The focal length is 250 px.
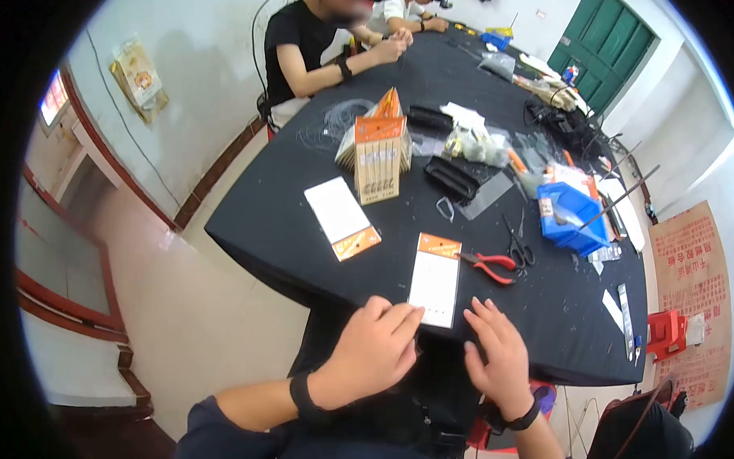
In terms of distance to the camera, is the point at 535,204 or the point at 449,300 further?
the point at 535,204

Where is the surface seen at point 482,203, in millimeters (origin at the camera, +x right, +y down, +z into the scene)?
(220, -54, 434)

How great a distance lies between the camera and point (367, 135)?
0.331 m

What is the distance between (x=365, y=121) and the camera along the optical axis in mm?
321

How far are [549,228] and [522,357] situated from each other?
0.264m

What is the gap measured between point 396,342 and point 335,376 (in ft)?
0.265

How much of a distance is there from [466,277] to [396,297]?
12.1 centimetres

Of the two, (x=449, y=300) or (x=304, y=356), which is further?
(x=304, y=356)

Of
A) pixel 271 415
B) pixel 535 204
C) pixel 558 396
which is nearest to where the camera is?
pixel 271 415

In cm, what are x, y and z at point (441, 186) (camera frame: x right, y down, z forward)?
(13.8, -8.2, 44.0)

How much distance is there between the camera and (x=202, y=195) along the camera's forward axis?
1.087 m

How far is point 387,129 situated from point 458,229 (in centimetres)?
20.8

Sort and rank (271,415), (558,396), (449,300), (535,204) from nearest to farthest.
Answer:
(271,415)
(449,300)
(535,204)
(558,396)

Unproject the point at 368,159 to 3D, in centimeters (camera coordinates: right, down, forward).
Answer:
(0.1, -10.5, 36.2)

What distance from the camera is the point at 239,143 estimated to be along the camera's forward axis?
1231 millimetres

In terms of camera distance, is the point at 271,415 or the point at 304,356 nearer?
the point at 271,415

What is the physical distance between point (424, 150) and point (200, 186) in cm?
116.7

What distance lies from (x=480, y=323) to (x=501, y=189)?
304 mm

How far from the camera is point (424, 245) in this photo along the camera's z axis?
0.385 metres

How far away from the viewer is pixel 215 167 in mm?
1130

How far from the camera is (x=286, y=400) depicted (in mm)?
225

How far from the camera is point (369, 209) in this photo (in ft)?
1.350

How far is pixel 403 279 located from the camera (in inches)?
13.89
